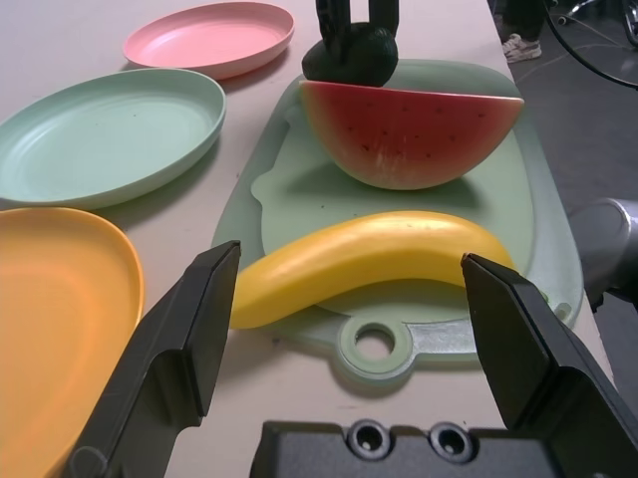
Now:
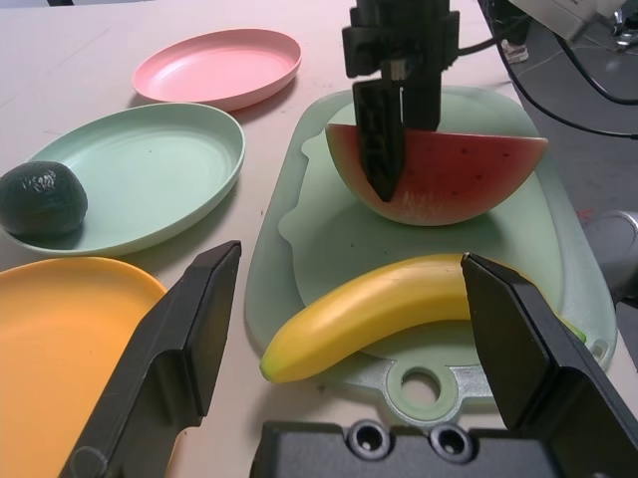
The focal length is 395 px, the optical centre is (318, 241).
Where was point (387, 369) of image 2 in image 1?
[342, 324]
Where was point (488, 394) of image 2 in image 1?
[443, 353]
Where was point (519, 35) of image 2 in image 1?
[532, 31]
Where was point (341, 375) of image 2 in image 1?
[296, 329]
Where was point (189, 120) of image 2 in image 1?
[175, 86]
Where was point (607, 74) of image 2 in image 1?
[622, 72]
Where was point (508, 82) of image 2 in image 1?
[502, 58]
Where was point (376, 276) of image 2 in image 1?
[335, 228]
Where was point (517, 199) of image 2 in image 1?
[496, 168]
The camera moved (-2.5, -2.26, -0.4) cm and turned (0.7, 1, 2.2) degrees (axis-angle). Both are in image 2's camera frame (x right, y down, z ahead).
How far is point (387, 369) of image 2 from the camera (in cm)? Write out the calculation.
Same point in image 1: (342, 324)
Lens distortion: small
Without the rotation = (342, 324) rotated by (-0.7, -1, -2.2) degrees = (338, 328)
Disparity in x = 338 − 387 = -49 px
Pixels from centre = 338 − 318 = 20 px
Depth = (focal length × move right − pixels from centre × move ahead) / disparity = (395 × (-2.5) − 20 × (-0.4)) / (-49) = (-987.5 − (-8)) / (-49) = -979.5 / (-49) = 20.0 cm
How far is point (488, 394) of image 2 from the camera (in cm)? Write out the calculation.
Same point in image 1: (443, 353)
Lens distortion: small
Without the rotation = (443, 353) rotated by (-0.7, -1, -2.2) degrees = (440, 353)
Disparity in x = 440 − 488 = -48 px
Pixels from centre = 440 − 318 = 122 px
Depth = (focal length × move right − pixels from centre × move ahead) / disparity = (395 × (-2.5) − 122 × (-0.4)) / (-48) = (-987.5 − (-48.8)) / (-48) = -938.7 / (-48) = 19.6 cm
